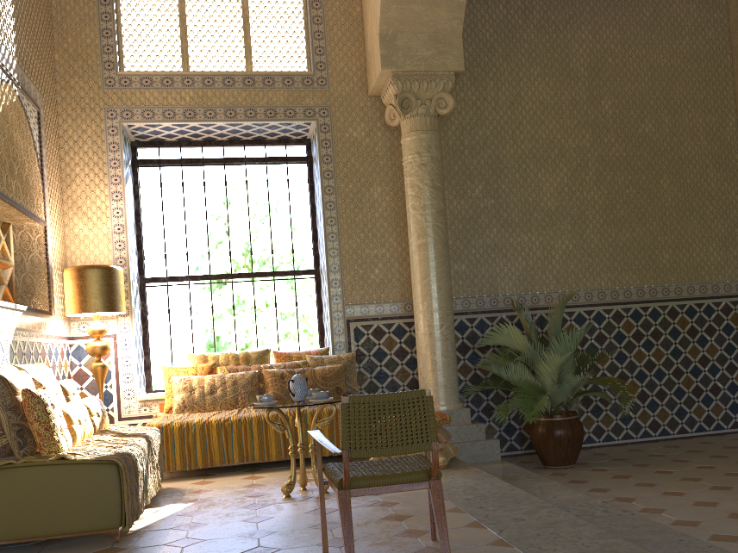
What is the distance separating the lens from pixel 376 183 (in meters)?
11.8

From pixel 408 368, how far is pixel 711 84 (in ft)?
23.3

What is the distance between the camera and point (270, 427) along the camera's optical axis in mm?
9858

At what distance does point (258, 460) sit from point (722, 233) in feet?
27.9

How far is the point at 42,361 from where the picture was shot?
9273 millimetres

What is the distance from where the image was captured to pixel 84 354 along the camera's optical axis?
35.7 feet

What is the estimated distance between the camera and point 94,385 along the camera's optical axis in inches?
427

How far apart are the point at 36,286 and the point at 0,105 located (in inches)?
91.2

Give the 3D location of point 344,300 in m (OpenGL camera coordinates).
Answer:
(-0.37, -0.36, -11.54)

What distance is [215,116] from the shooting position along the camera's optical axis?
37.7ft

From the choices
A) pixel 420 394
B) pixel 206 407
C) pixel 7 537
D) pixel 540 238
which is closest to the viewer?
pixel 420 394

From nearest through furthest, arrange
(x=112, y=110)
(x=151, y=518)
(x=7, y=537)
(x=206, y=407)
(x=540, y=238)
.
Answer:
(x=7, y=537)
(x=151, y=518)
(x=206, y=407)
(x=112, y=110)
(x=540, y=238)

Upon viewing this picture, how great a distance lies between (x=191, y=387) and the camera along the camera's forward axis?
10.3 meters

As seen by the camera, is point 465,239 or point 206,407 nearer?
point 206,407

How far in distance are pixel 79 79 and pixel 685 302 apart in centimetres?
997

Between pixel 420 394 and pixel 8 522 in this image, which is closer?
pixel 420 394

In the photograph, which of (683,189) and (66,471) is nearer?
(66,471)

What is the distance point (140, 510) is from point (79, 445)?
0.84m

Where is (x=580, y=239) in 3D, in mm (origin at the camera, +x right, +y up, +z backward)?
(3418, 604, -12260)

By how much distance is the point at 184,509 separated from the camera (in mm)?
7681

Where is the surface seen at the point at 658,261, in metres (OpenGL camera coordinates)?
(4.77, 0.25, -12.44)

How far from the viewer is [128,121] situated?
11295 mm

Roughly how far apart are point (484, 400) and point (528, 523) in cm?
573
